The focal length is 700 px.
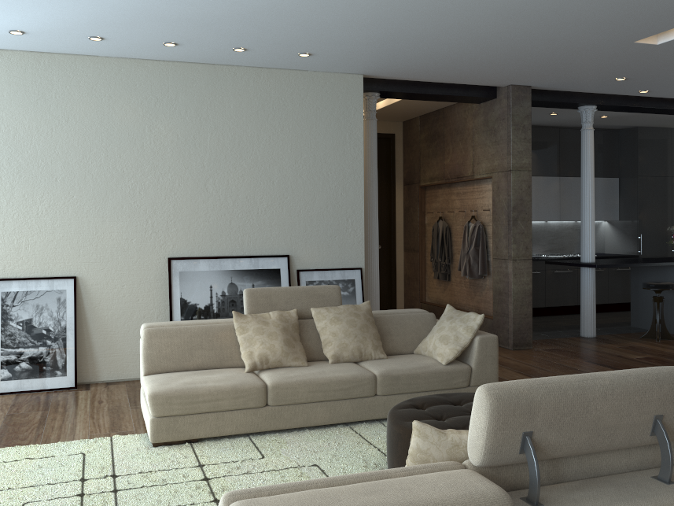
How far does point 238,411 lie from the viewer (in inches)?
183

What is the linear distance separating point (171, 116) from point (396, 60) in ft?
7.23

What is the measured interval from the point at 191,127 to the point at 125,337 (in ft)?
6.79

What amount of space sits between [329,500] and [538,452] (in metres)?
0.71

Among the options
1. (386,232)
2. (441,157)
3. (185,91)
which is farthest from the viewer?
(386,232)

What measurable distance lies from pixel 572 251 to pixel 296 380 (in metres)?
8.25

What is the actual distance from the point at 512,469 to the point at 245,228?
496cm

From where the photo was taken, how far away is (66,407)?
5603 mm

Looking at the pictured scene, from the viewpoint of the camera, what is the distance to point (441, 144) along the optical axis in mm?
9383

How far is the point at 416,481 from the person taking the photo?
6.52 ft

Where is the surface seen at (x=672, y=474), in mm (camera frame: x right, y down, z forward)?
(1073, 710, 2243)

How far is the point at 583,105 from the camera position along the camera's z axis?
8.63 meters

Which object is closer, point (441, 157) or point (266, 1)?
point (266, 1)

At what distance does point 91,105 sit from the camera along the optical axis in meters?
6.36

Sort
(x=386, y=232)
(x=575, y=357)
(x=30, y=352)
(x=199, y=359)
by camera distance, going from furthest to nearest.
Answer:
(x=386, y=232) > (x=575, y=357) > (x=30, y=352) > (x=199, y=359)

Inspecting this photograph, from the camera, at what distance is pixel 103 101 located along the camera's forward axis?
639cm

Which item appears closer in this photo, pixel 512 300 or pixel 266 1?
pixel 266 1

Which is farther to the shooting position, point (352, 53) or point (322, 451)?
point (352, 53)

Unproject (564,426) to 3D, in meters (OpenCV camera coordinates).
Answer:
(0.70, 0.54, 2.16)

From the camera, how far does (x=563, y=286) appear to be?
35.5 feet

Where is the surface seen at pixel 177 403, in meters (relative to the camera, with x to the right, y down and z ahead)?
(-1.02, 0.96, 4.51)

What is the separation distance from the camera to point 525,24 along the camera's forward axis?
5442mm

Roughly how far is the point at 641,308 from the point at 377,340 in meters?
5.52
